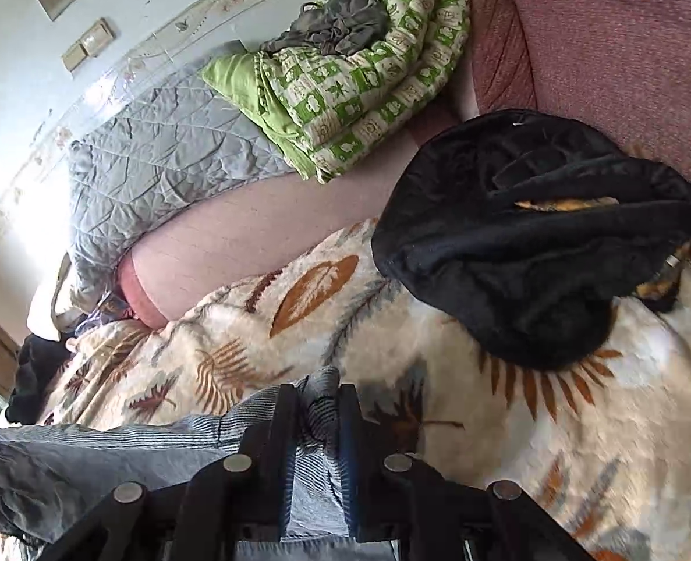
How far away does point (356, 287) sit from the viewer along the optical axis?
483mm

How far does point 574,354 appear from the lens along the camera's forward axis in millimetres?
257

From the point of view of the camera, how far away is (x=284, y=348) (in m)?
0.45

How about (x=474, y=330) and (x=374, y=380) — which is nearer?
(x=474, y=330)

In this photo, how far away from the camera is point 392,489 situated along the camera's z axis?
2.71 inches

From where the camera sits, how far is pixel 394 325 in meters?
0.39

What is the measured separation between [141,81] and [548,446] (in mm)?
1054

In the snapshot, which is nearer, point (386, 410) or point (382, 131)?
point (386, 410)

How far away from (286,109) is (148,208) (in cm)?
34.4

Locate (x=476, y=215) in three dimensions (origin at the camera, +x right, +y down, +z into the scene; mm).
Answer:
(150, -74, 385)

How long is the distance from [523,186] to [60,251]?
4.214 feet

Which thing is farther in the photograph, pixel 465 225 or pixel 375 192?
pixel 375 192

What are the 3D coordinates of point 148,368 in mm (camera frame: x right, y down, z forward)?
(-367, 162, 585)

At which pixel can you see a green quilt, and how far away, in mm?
(364, 82), 467 mm

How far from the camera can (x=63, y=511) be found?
118 mm

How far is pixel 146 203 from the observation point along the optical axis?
24.16 inches

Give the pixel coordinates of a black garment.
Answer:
(531, 239)

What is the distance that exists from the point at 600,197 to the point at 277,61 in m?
0.53

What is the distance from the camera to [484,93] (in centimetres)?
55.5
